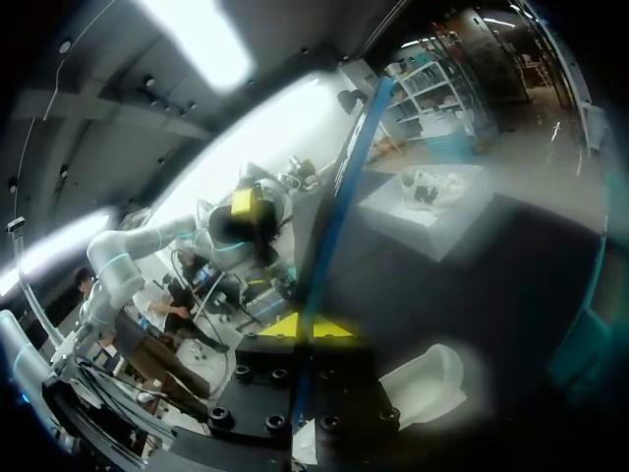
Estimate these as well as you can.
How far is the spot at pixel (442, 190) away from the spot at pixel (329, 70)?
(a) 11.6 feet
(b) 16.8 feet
(b)
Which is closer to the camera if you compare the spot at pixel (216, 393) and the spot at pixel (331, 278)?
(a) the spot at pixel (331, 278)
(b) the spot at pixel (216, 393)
(a)
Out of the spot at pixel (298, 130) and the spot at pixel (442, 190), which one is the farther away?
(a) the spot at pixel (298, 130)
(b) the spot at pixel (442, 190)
(a)
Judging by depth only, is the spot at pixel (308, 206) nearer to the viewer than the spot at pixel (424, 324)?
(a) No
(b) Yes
(a)
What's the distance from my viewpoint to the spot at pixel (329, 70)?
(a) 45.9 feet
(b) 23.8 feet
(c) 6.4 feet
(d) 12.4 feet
(d)
